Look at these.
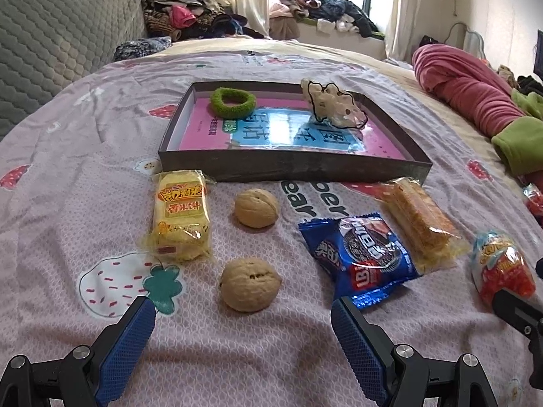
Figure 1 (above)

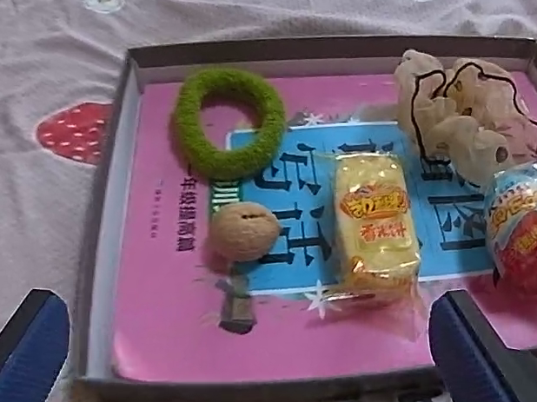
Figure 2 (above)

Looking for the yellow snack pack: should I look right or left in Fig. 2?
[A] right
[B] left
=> [A] right
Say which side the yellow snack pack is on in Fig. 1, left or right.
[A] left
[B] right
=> [A] left
